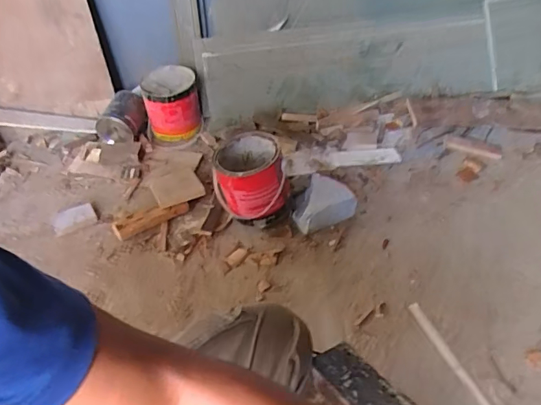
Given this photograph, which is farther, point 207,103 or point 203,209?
point 207,103

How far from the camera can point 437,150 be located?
4.167ft

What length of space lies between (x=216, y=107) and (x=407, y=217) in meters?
0.63

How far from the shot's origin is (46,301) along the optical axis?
10.76 inches

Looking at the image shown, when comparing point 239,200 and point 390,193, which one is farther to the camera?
point 390,193

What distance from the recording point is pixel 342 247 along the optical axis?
3.440 ft

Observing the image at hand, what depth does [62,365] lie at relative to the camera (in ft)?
0.85

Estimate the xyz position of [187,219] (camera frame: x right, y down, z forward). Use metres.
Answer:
(-0.197, 0.041, 1.122)

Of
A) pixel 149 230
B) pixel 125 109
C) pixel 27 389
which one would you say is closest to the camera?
pixel 27 389

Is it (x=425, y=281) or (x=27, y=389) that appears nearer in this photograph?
(x=27, y=389)

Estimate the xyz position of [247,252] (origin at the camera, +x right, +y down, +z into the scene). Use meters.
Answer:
(-0.050, 0.110, 1.039)

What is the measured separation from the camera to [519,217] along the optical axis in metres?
1.10

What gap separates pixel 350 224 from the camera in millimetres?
1092

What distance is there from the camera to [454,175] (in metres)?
1.22

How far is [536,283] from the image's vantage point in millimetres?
954

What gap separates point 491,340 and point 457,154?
556mm

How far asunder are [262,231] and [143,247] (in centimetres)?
26.8

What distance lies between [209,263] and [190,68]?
0.60 m

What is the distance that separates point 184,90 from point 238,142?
0.32 m

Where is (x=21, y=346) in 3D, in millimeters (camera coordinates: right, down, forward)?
(-132, 77, 250)

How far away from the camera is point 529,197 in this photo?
3.749 feet

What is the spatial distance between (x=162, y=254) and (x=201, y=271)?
10.4 cm

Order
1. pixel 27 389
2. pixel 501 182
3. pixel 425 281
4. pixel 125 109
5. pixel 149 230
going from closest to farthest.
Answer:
pixel 27 389 < pixel 425 281 < pixel 149 230 < pixel 501 182 < pixel 125 109
